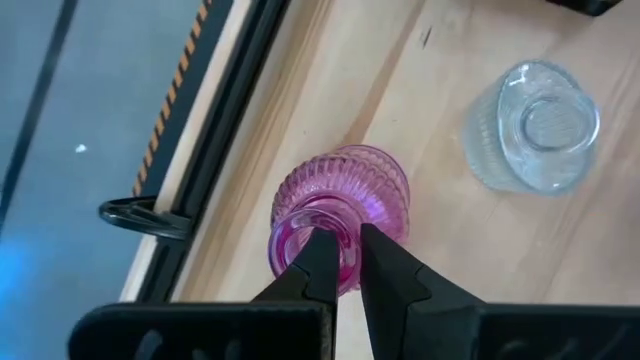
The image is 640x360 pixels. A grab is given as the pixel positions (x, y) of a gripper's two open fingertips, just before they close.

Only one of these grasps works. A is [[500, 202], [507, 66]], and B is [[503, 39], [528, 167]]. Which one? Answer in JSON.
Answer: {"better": "A", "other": "finger_hits_object"}

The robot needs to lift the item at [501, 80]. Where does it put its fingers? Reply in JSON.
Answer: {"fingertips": [[514, 58], [525, 211]]}

